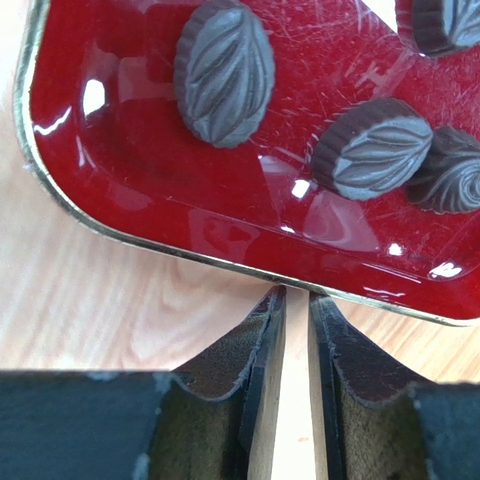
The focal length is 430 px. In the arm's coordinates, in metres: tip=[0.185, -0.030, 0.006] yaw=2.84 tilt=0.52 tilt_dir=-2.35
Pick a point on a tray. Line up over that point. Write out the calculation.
Tray: at (115, 150)
Going straight down, the gripper lands at: (292, 294)
Error right in the picture ≈ -0.050 m
Error up in the picture ≈ 0.054 m
Picture right, in the arm's axes = (cos(yaw), sin(yaw)) = (cos(2.84), sin(2.84)) = (-0.955, 0.297)
Picture up, in the arm's axes = (-sin(yaw), cos(yaw)) = (-0.297, -0.955)
Move = error right × picture right + error up × picture up = -0.050 × (-0.955, 0.297) + 0.054 × (-0.297, -0.955) = (0.032, -0.066) m
New position = tip + move = (0.185, -0.030) + (0.032, -0.066) = (0.217, -0.096) m
Distance to move = √(0.032² + (-0.066)²) = 0.073 m
Lined up to begin with (within 0.02 m)? 0.073 ≥ 0.02, so no
